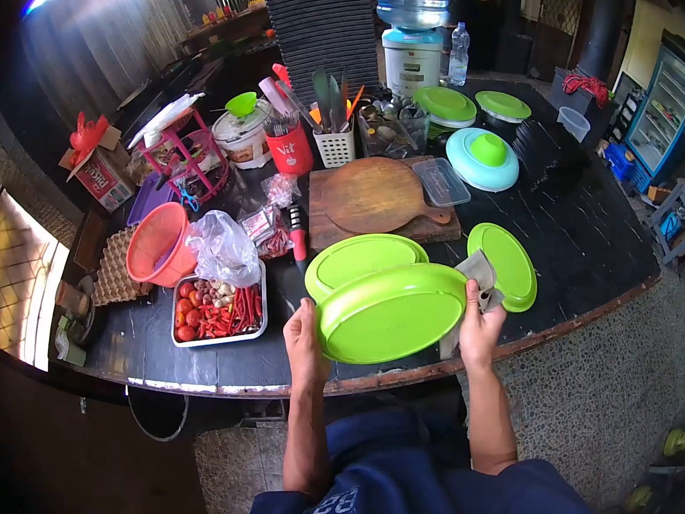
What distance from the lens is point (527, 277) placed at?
509 millimetres

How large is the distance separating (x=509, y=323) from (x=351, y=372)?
0.373 m

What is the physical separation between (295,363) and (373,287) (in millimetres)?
149

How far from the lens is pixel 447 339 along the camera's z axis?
1.230 feet

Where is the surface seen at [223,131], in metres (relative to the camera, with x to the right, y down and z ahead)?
(-0.394, -0.407, 0.737)

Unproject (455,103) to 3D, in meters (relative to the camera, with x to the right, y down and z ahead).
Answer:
(0.375, -0.521, 0.725)

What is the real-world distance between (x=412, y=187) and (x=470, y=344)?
45.0 cm

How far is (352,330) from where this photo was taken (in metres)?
0.343

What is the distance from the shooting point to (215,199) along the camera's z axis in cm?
82.8

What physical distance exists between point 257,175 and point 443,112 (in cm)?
66.8

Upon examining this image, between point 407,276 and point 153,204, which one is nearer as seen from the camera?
point 407,276

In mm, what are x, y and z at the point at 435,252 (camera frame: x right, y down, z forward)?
(225, -10, 615)

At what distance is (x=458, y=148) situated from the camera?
0.675m

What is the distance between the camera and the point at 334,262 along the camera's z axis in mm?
517

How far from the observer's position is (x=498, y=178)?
2.148 feet

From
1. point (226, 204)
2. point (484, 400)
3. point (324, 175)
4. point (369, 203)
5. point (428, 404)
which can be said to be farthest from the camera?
point (226, 204)

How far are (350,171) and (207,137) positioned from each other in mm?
509

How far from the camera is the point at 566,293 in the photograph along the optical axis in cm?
49.8

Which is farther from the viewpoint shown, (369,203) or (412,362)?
(369,203)

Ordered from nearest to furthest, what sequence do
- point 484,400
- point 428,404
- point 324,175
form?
point 484,400 → point 428,404 → point 324,175

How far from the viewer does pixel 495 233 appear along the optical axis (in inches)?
22.52

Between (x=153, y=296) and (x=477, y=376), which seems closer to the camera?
(x=477, y=376)

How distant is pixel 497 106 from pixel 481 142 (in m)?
0.316
